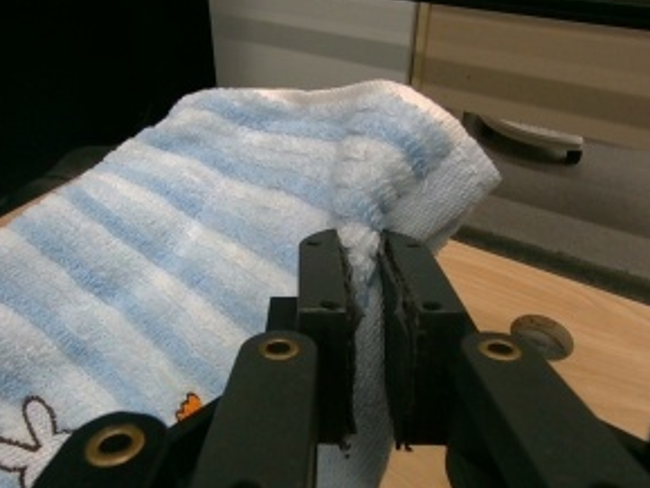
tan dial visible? no
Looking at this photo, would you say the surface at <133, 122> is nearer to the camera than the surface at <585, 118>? no
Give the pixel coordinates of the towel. <210, 230>
